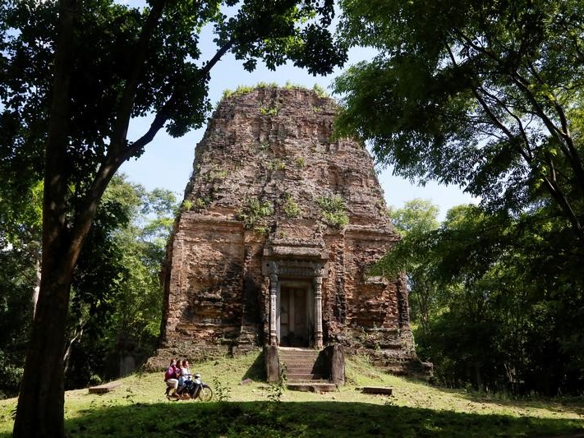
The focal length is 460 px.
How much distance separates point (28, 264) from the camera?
2229cm

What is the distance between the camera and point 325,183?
18.9 metres

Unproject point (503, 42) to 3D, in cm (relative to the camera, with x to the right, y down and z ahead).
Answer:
(368, -307, 812)

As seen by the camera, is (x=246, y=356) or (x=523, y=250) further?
(x=246, y=356)

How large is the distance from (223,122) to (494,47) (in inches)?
507

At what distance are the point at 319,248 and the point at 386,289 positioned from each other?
10.2 feet

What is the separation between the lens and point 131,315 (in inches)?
1142

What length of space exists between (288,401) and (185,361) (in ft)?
9.68

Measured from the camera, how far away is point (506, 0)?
6480 millimetres

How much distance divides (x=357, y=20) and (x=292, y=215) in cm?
962

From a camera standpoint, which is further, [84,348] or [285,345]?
[84,348]

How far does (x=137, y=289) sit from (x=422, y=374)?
54.0 feet

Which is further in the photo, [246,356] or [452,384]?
[452,384]

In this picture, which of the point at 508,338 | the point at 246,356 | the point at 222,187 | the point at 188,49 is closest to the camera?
the point at 188,49

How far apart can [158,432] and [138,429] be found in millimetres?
331

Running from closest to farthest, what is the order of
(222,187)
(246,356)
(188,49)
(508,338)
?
1. (188,49)
2. (246,356)
3. (222,187)
4. (508,338)

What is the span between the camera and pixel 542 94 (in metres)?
7.00

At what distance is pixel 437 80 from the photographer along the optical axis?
308 inches

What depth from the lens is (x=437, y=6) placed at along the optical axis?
6917mm

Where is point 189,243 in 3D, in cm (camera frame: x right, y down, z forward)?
(-369, 89, 1652)

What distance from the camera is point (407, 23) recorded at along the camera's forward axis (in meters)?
7.26

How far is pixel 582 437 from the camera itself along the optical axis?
22.7 ft

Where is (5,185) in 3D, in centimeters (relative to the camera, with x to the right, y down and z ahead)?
(-489, -57, 777)
